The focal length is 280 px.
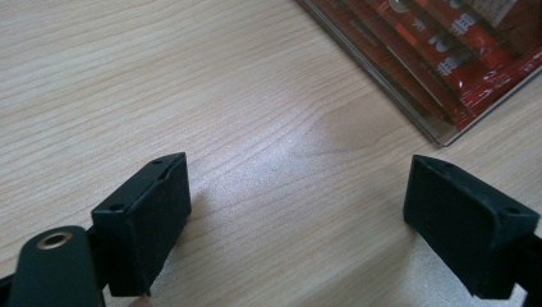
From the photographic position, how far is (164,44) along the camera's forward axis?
0.453ft

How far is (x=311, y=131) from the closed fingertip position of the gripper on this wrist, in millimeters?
19

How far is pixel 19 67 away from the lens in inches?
5.12

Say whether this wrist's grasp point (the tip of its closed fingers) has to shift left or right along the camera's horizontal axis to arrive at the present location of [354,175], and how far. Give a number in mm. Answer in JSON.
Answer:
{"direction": "right", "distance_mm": 23}

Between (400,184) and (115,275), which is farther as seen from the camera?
(400,184)

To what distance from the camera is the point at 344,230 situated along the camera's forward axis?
0.098 m

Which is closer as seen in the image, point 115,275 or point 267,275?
point 115,275

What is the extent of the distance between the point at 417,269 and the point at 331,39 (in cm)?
11.0

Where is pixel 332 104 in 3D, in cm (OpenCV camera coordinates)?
(2.7, -2.2, 12.2)

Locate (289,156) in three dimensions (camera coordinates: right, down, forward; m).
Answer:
(0.007, 0.001, 0.111)

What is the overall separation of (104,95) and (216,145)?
0.058 m

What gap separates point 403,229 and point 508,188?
0.047 metres

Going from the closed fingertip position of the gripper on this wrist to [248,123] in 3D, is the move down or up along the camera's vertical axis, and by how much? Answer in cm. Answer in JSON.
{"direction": "up", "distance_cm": 2.0}

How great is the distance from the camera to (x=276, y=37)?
0.141 metres

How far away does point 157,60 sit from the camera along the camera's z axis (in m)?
0.133

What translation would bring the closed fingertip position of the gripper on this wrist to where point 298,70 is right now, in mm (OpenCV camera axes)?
(3, -46, 17)

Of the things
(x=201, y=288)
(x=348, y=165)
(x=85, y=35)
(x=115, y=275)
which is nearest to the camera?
(x=115, y=275)

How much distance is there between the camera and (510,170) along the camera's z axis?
10.9cm

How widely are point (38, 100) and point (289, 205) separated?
11.9 cm

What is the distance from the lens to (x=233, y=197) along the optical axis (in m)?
0.103

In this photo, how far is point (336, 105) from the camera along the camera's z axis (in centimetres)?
12.2

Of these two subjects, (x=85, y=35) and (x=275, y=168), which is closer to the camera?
(x=275, y=168)

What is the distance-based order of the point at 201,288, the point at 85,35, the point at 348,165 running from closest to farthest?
1. the point at 201,288
2. the point at 348,165
3. the point at 85,35

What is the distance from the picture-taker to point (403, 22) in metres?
0.106

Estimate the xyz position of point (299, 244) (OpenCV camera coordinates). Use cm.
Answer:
(1.0, 3.1, 9.6)

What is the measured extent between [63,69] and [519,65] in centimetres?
17.7
